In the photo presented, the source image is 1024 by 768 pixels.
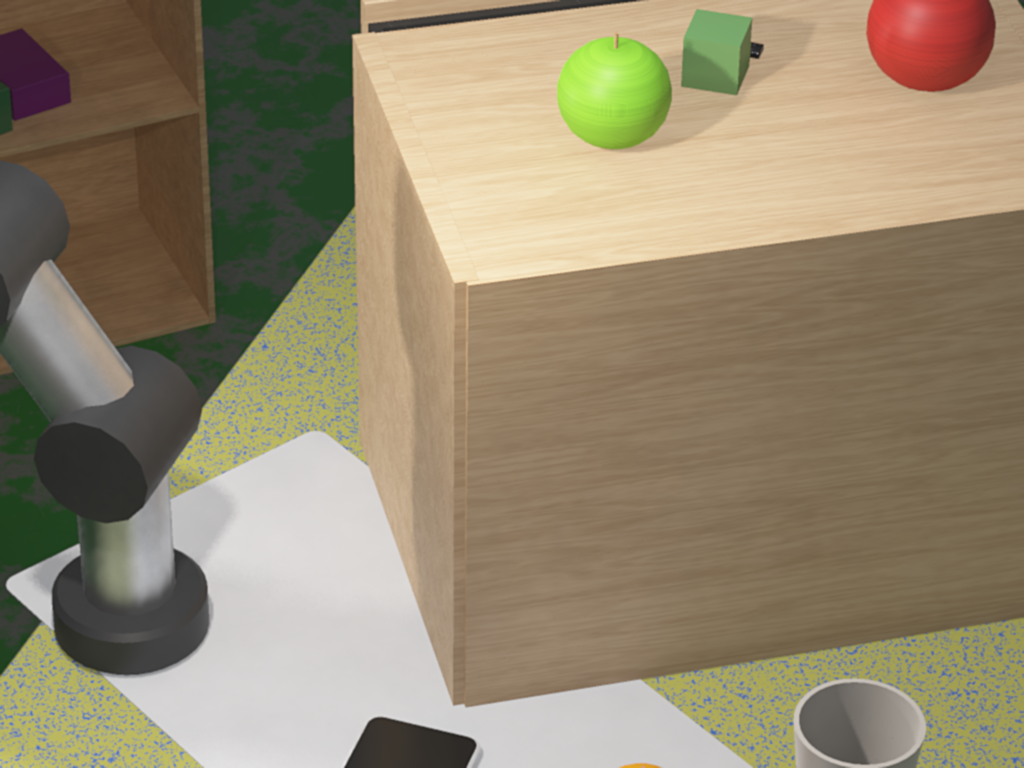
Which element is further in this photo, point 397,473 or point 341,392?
point 341,392

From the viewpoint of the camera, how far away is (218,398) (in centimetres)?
248.1

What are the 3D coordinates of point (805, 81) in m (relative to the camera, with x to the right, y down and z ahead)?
(0.183, -0.188, 2.209)

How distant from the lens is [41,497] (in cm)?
377.1

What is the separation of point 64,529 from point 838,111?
171.6 centimetres

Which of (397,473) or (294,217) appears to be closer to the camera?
(397,473)

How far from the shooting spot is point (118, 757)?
2190mm

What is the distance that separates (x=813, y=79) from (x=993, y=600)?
1.180 ft

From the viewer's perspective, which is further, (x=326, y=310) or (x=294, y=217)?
(x=294, y=217)

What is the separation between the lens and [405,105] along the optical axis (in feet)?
7.155

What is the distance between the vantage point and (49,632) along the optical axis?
228.2 cm

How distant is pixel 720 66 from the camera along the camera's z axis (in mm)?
2186

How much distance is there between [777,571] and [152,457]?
398mm

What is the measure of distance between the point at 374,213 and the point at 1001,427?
0.418 metres

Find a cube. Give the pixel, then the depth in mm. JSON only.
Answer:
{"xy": [716, 52], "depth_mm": 2181}

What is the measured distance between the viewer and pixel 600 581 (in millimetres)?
2193

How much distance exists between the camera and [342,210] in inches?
165.64

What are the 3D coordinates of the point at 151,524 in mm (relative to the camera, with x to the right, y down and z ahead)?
(-224, 87, 2205)
